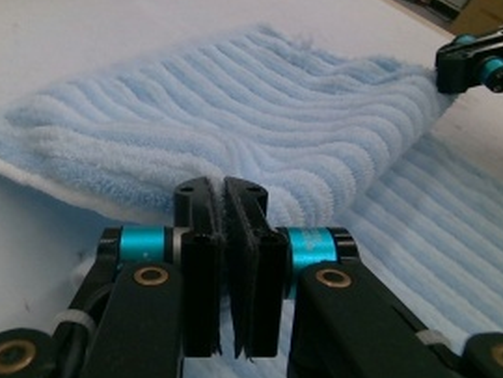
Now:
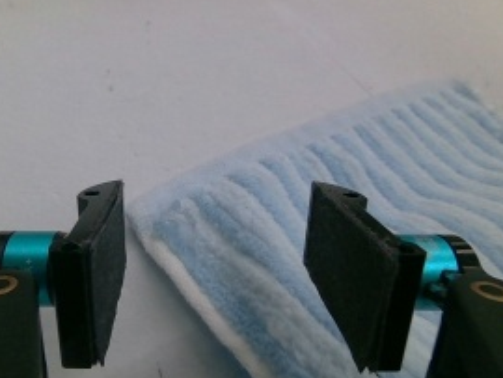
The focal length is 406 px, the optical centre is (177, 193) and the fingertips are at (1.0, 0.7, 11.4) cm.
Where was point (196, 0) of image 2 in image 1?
[63, 2]
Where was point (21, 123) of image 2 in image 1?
out of view
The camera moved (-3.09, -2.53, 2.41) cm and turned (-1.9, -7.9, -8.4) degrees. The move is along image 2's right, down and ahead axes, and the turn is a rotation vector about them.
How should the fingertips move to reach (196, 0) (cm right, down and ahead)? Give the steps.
Match in image 1: (63, 2)
Lens distortion: small
With the camera's turn undone = (63, 2) rotated by (1.9, 7.9, 8.4) degrees = (149, -20)
Shift in x = 149 - 196 = -47 px
Pixels from centre = 149 - 177 = -28 px
Depth = (focal length · move right - pixels from centre · move ahead) / shift = (406 · (-3.09) - (-28) · 2.41) / (-47) = (-1254.54 - (-67.48)) / (-47) = -1187.06 / (-47) = 25.3 cm
Right of the camera = (x - centre x) · depth / focal length = (196 - 177) · 25.3 / 406 = 1.2 cm
Down from the camera = (y - centre y) · depth / focal length = (0 - 193) · 25.3 / 406 = -12.0 cm
From the fingertips = (right, down, depth) - fingertips = (1.2, -12.0, 25.3) - (1.0, 0.7, 11.4) = (0.2, -12.7, 13.9) cm
Is that point where the fingertips would close? no
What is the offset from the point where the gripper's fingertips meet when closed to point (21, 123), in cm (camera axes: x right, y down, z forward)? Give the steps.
Match in image 1: out of view, so can't triangulate
Depth ≈ 16.1 cm
Right of the camera = (x - centre x) · depth / focal length = (21 - 177) · 16.1 / 406 = -6.2 cm
Down from the camera = (y - centre y) · depth / focal length = (123 - 193) · 16.1 / 406 = -2.8 cm
From the fingertips = (right, down, depth) - fingertips = (-6.2, -2.8, 16.1) - (1.0, 0.7, 11.4) = (-7.2, -3.5, 4.7) cm
Is that point where the fingertips would close? no
